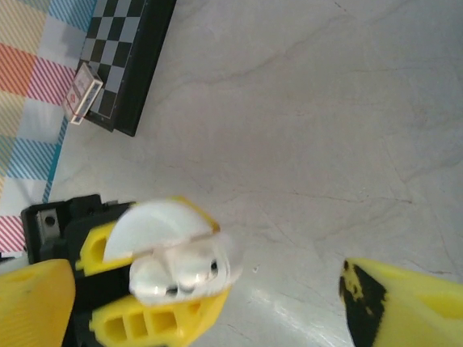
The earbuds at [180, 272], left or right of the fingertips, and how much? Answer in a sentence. The side offset from the fingertips to the earbuds at [180, 272] works out to 0.4 inches to the left.
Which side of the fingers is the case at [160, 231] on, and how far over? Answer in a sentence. The left/right displacement of the case at [160, 231] relative to the tool tip is 0.6 inches to the left.
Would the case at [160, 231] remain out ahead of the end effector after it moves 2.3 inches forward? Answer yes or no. No
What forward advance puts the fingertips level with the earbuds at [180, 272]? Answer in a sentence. In the gripper's forward direction, the gap from the tips to the earbuds at [180, 272] measures 0.8 inches.
